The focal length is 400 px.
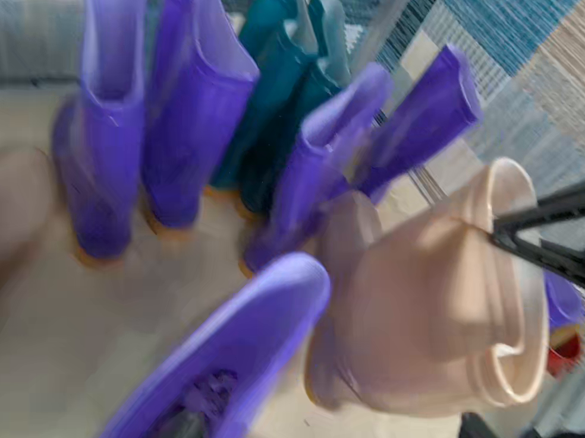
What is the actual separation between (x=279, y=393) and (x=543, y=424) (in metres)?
0.428

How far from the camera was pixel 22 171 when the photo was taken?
1.529ft

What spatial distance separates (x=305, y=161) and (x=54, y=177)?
305 mm

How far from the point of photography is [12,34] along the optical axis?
1.786 feet

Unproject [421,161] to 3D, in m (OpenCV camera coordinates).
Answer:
(0.191, -0.081, 0.568)

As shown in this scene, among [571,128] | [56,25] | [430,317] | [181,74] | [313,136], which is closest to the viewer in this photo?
[430,317]

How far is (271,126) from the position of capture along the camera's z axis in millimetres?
491

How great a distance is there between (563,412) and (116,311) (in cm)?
68.2

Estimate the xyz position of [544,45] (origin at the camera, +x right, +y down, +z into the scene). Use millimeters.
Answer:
(437, -282, 638)

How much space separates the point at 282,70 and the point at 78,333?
0.336 metres

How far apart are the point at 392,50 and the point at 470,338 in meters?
0.803

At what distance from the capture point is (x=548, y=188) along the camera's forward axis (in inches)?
26.90

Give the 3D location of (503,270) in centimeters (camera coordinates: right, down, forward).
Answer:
(13.8, 3.1, 24.8)

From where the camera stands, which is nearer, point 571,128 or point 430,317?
point 430,317

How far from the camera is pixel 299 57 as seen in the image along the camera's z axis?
417 millimetres

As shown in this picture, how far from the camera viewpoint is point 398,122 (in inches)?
23.66

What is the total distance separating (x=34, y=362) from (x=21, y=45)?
1.271ft

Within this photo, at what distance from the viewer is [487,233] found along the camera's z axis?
25.3 cm

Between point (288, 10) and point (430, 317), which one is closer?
point (430, 317)

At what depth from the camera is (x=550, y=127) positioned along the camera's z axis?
0.659 meters

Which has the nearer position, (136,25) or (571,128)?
(136,25)

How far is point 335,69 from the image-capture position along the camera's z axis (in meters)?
0.410

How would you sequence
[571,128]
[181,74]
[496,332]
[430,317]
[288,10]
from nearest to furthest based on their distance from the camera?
1. [496,332]
2. [430,317]
3. [181,74]
4. [288,10]
5. [571,128]
